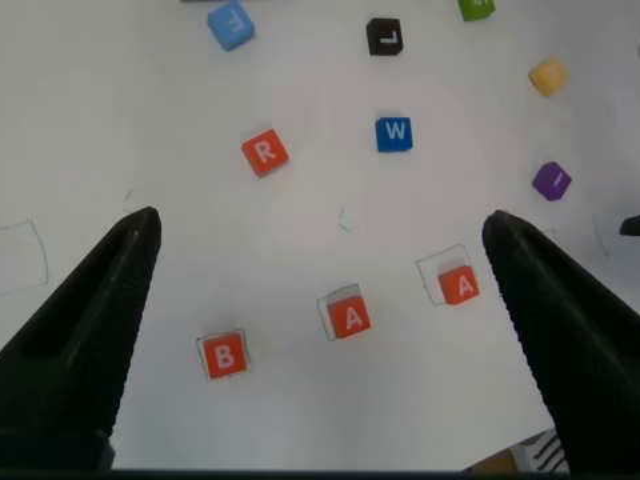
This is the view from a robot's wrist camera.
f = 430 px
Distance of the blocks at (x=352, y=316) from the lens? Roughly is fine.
It's about 380 mm away.
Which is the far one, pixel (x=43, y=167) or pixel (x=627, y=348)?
I'd go with pixel (x=43, y=167).
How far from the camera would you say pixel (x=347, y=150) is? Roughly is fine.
406 mm or so.
